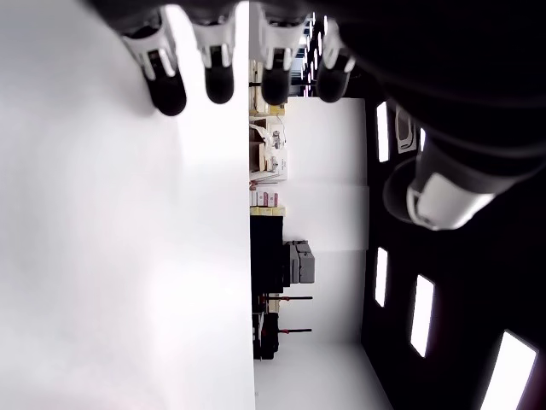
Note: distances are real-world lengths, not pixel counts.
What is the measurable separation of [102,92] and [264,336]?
4.056m

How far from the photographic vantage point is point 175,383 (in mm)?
156

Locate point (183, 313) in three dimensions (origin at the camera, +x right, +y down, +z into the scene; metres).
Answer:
(-0.047, 0.055, 0.181)

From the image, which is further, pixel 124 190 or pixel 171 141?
pixel 171 141

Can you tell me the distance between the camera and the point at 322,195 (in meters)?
4.089

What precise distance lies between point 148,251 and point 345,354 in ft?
13.992

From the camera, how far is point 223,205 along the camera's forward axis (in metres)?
0.318

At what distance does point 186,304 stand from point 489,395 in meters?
2.607

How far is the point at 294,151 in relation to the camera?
4048mm

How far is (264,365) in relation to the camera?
379.8 centimetres

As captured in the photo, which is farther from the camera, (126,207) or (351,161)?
(351,161)

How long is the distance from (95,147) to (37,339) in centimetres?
5.1

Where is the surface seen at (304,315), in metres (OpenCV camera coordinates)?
(0.400, 1.253, 4.176)

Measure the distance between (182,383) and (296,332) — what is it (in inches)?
169.14

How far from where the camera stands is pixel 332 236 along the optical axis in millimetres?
4110

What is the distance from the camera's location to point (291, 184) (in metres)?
4.093

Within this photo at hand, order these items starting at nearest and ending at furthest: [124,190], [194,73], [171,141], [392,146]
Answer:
[124,190]
[171,141]
[194,73]
[392,146]

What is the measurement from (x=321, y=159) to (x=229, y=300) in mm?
3816

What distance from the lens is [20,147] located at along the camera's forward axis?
53 millimetres

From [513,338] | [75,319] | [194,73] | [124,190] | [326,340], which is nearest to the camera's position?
[75,319]

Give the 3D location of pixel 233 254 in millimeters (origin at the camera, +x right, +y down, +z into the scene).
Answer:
(-42, 46, 388)

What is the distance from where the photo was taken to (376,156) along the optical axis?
12.791 ft

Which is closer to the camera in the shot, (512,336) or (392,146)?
(512,336)
